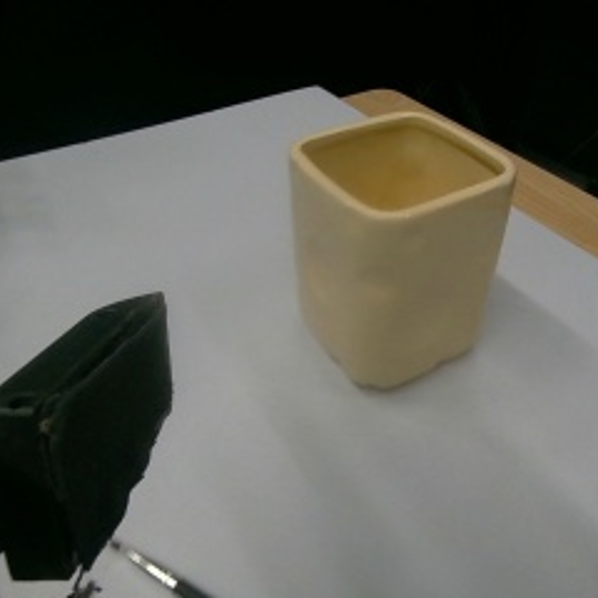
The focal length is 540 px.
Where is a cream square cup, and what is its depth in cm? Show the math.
Pixel: (402, 183)
Edge pixels: (399, 113), (412, 376)
Span in the image = √((412 − 399)² + (376 − 113)²) = 263 px
Physical span ≈ 13.4 cm
Distance = focal length × physical span ÷ span in the image = 540 × 13.4 ÷ 263 = 27.5 cm
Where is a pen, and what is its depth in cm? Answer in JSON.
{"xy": [148, 564], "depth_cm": 21.8}
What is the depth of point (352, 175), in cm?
28.1
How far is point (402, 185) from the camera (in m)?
0.298
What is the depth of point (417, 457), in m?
0.254
